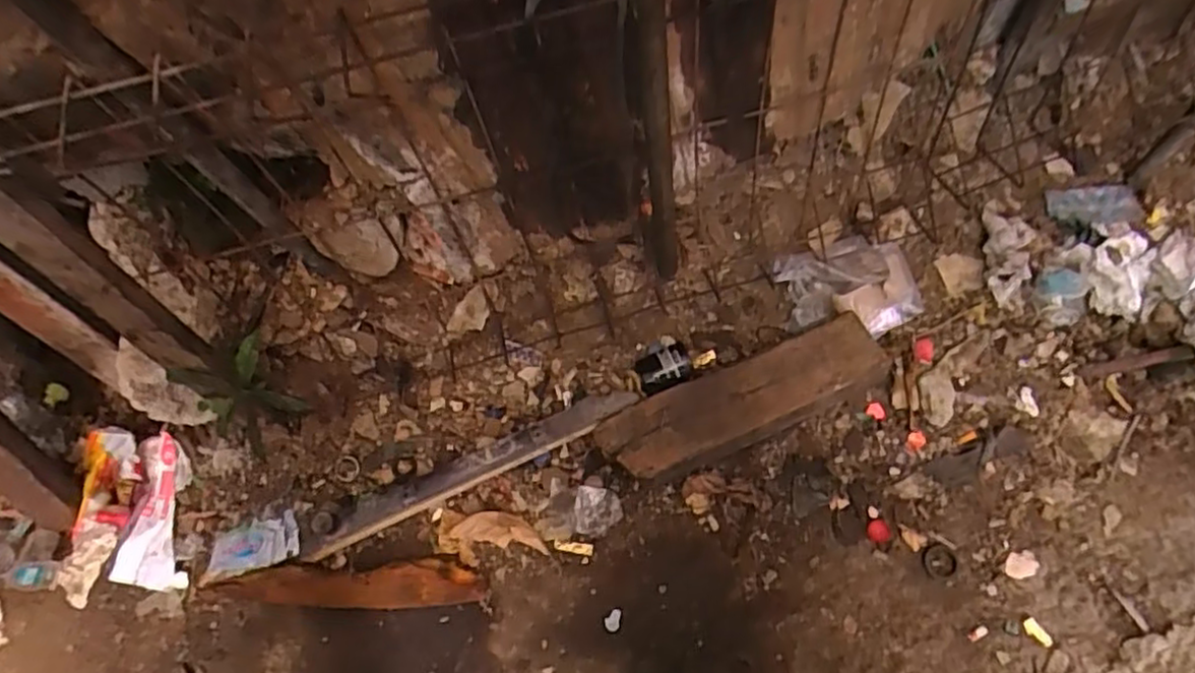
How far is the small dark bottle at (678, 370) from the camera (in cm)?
113.2
